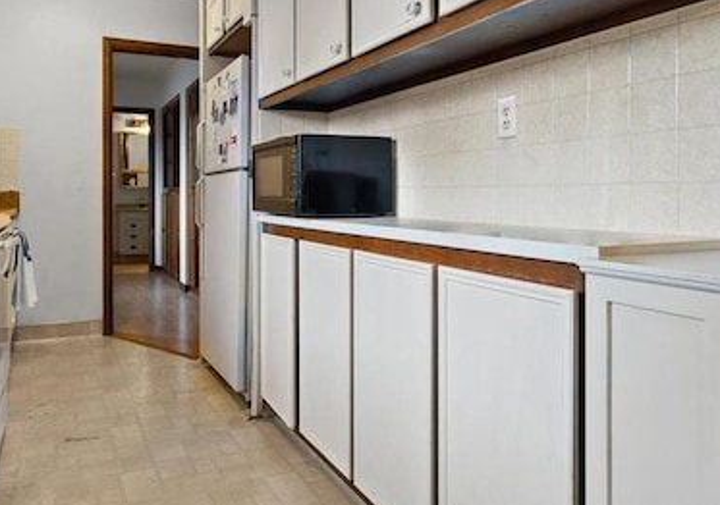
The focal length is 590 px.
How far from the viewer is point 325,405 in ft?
6.45

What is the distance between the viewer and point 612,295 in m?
0.93

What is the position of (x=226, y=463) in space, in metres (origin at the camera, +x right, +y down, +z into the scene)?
(-0.48, 0.74, 2.13)

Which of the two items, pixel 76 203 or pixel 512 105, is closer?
pixel 512 105

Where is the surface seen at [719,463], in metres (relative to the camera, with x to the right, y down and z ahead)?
(0.45, 0.26, 0.81)

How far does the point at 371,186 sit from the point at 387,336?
0.71 m

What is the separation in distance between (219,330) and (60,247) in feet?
5.48

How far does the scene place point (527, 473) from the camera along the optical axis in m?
1.15

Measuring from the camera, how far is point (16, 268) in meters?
2.56

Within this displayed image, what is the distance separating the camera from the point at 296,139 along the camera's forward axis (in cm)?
202

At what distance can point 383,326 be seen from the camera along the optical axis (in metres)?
1.60

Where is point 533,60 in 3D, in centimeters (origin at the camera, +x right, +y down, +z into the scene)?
(45, -51, 156)

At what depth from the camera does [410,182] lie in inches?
82.6

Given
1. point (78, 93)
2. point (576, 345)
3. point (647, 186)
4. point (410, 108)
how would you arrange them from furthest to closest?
point (78, 93) > point (410, 108) > point (647, 186) > point (576, 345)

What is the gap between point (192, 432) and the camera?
2390 mm

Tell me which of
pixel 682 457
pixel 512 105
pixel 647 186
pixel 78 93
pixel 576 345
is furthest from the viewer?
pixel 78 93

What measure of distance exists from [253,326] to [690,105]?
1.89 metres

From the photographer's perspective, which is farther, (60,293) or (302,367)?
(60,293)

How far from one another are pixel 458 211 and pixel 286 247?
695mm

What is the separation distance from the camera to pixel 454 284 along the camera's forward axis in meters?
1.31

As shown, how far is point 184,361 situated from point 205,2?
2104 mm

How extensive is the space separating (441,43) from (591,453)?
3.36ft

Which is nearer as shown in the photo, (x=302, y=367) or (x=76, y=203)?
(x=302, y=367)
